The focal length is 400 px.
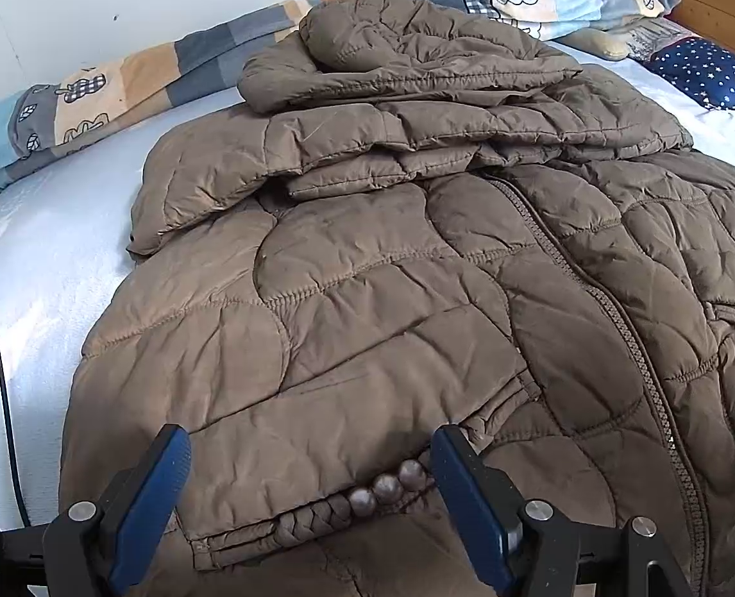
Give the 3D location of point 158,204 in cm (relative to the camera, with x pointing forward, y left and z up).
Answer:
(22.4, 13.3, 6.3)

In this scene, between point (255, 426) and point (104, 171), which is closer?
point (255, 426)

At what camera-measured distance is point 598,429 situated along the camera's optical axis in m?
0.12

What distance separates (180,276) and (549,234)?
199 millimetres

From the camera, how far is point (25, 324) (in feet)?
0.82

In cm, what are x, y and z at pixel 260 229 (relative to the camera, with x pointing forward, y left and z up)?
(21.1, 5.9, 3.9)

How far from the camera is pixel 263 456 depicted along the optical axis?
0.414 feet

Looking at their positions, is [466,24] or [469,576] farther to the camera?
[466,24]

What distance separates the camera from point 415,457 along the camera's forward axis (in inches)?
4.98

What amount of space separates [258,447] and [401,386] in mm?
55

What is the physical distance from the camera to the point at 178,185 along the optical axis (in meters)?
0.22

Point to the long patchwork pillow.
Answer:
(103,97)

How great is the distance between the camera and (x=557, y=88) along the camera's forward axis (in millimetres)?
251

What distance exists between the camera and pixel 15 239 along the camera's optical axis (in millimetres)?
383

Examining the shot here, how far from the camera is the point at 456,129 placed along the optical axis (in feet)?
0.73

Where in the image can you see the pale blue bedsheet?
[71, 257]

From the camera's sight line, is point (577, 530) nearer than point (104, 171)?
Yes

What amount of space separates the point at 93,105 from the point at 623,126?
0.81 m

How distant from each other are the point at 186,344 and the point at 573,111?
287mm

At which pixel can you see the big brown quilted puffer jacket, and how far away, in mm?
(411, 295), 168 mm
